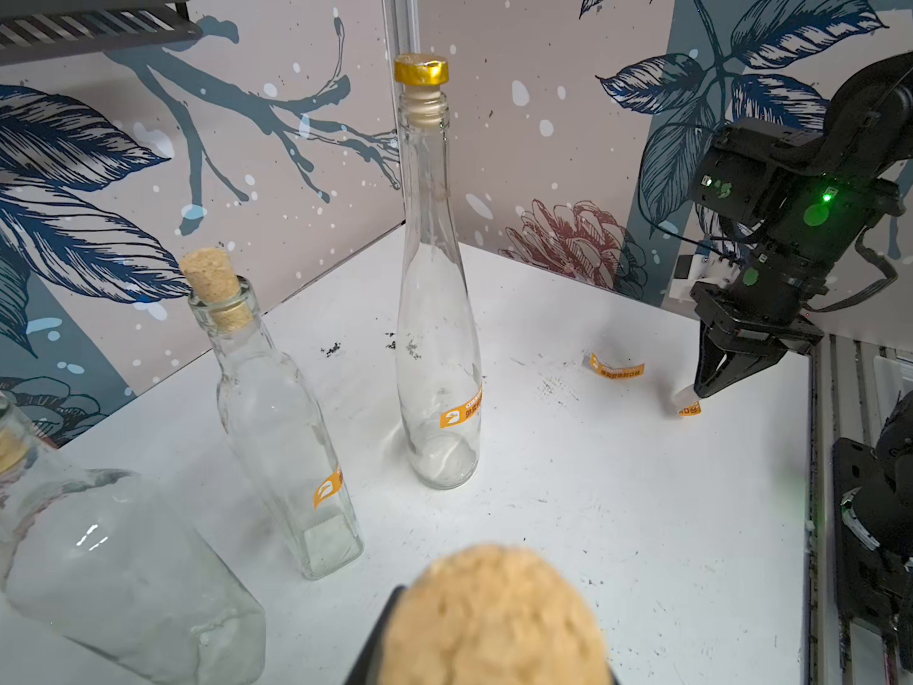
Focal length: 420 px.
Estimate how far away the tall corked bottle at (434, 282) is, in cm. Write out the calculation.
True size ≈ 33.2 cm
Opposite edges: (426, 55), (443, 488)
Size in the image = sqrt((443 - 426)^2 + (488 - 55)^2) = 433 px
Depth = focal length * true size / size in the image = 420 * 33.2 / 433 = 32.2 cm
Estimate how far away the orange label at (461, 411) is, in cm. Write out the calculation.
True size ≈ 4.1 cm
Opposite edges: (440, 426), (480, 400)
Size in the image = sqrt((480 - 440)^2 + (426 - 400)^2) = 48 px
Depth = focal length * true size / size in the image = 420 * 4.1 / 48 = 35.9 cm
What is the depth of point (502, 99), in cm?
65.8
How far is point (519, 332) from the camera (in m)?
0.609
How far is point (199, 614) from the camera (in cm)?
25.5
